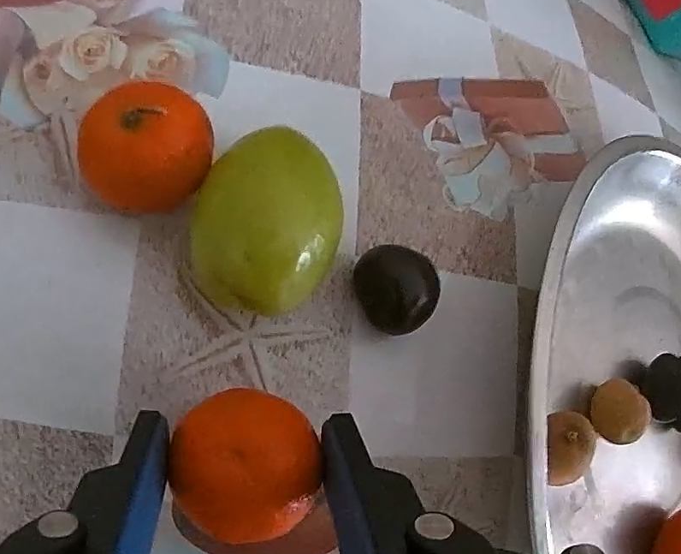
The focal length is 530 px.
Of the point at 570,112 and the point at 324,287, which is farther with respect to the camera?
the point at 570,112

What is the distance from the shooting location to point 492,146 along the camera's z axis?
0.199 meters

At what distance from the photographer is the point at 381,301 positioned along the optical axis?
0.149 m

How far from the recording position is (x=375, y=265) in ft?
0.490

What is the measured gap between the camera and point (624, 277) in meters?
0.216

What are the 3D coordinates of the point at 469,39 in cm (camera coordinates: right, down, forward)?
(6.0, -10.2, 20.9)

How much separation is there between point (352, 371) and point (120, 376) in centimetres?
6.8

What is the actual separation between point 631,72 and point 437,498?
0.873 feet

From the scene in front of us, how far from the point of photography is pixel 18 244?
12.6cm

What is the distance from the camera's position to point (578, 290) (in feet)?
0.655

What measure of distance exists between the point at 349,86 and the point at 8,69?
0.117 m

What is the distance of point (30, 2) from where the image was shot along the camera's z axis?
0.141 metres

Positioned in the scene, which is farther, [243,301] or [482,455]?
[482,455]

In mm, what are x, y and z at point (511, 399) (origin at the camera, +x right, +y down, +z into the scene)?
(62, 42, 177)

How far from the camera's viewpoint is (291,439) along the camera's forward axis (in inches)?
4.34

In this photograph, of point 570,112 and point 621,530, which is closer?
point 621,530

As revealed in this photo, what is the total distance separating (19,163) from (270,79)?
87 mm

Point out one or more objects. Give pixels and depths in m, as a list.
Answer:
- orange [245,462]: 0.104 m
- dark plum [397,289]: 0.147 m
- green mango [269,221]: 0.120 m
- counter [8,285]: 0.123 m
